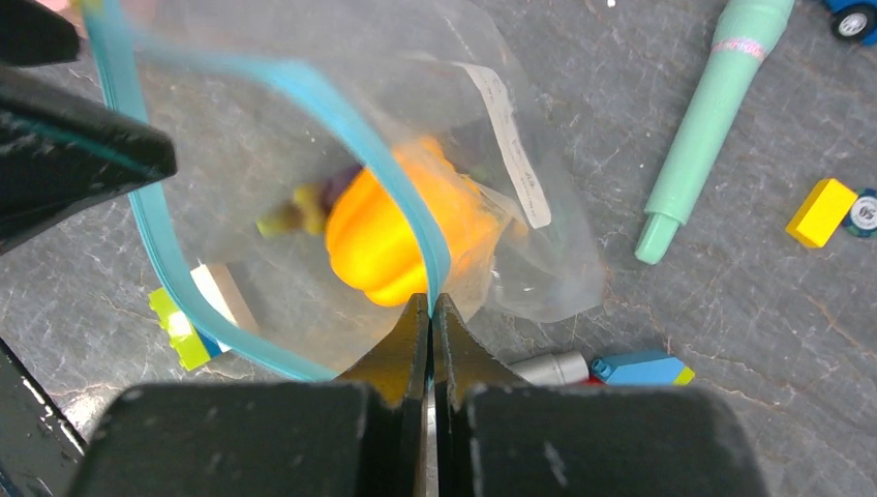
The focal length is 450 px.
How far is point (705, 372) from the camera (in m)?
0.356
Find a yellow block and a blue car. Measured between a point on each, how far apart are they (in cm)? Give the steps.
Yellow block: at (814, 223), depth ≈ 34.7 cm
Blue car: at (853, 23), depth ≈ 35.0 cm
Difference across the image ≈ 16.0 cm
Depth difference = 35.0 - 34.7 = 0.3 cm
Distance = √(difference across the image² + depth difference²) = √(16.0² + 0.3²) = 16.0 cm
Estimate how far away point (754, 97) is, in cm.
36.2
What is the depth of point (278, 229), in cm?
35.6
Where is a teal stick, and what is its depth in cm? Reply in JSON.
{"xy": [753, 20], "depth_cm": 32.3}
